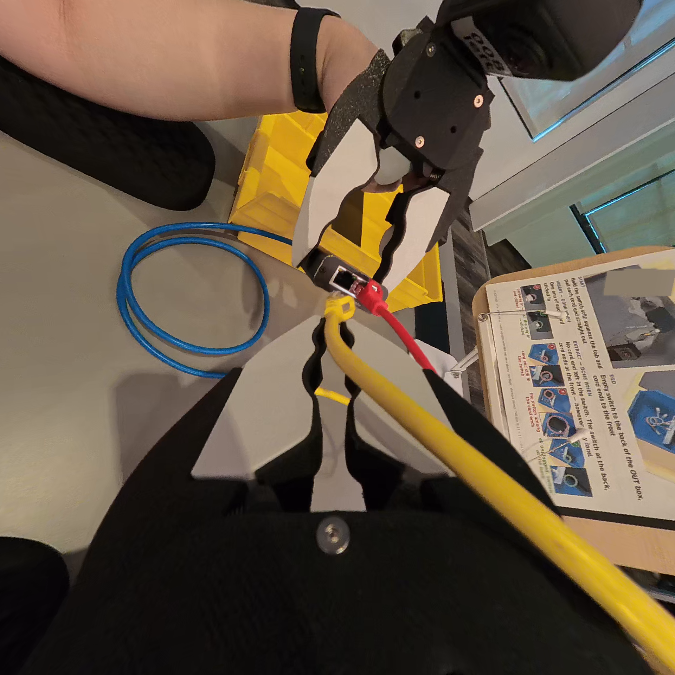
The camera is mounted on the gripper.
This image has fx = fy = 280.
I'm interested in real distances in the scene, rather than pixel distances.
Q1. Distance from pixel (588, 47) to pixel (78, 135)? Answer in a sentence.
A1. The distance separating pixel (78, 135) and pixel (588, 47) is roughly 35.9 centimeters.

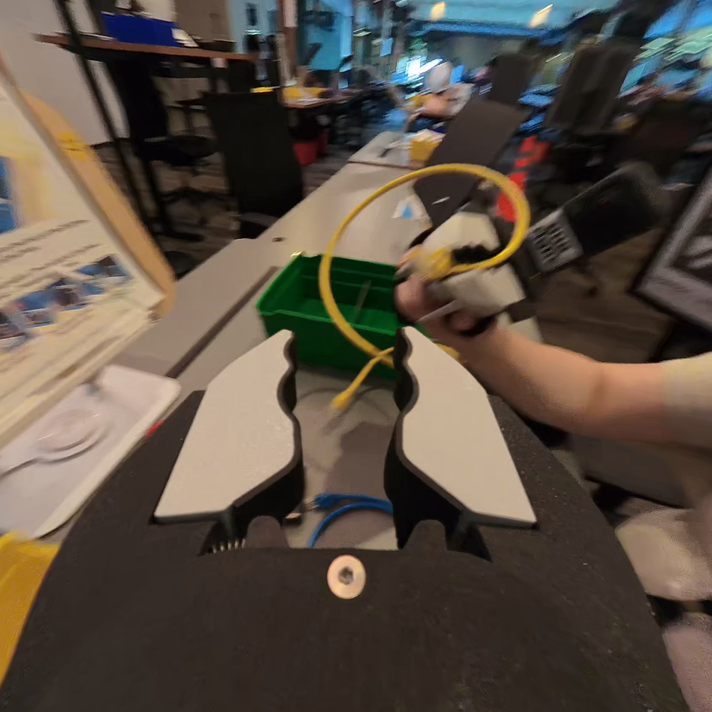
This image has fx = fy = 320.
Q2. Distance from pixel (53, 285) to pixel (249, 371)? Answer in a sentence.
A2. The distance separating pixel (249, 371) and pixel (53, 285) is roughly 32.3 centimeters.

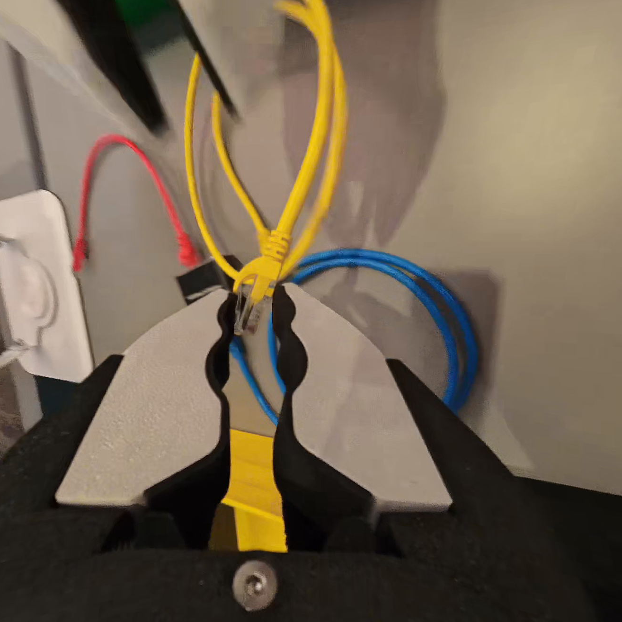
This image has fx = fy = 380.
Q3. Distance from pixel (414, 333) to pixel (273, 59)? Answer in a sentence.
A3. The distance separating pixel (273, 59) and pixel (414, 333) is roughly 21.3 centimeters.

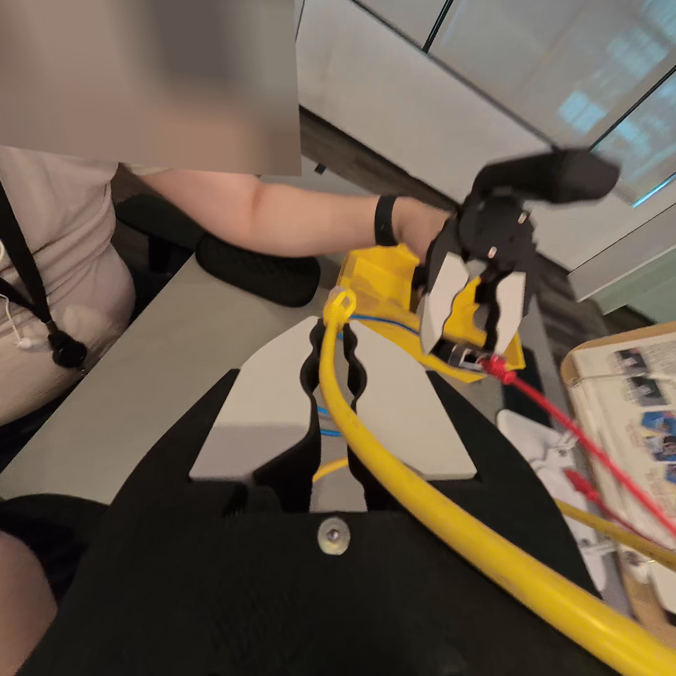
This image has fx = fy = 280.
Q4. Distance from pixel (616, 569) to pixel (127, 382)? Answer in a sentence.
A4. The distance separating pixel (127, 382) and pixel (616, 569) is roughly 72.4 centimeters.

